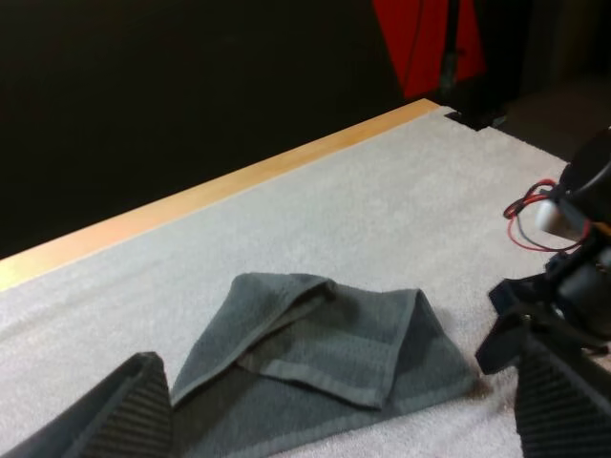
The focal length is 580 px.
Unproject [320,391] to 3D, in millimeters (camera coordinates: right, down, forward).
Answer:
(2, 123, 470)

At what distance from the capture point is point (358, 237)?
25.40 inches

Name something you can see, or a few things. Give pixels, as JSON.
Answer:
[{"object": "crumpled towel", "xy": [325, 344]}]

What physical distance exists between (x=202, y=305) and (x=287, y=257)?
0.105 meters

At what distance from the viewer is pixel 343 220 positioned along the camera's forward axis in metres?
0.673

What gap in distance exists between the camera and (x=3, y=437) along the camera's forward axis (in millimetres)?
456

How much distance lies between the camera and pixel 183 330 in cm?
55.2

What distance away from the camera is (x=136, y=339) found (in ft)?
1.796

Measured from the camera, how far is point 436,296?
55.9cm

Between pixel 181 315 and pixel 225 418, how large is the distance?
14.0 cm

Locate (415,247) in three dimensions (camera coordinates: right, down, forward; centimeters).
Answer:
(10.6, 0.9, 62.5)

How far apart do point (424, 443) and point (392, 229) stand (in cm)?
27.6

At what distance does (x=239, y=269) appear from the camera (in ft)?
2.012

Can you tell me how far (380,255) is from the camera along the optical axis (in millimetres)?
616
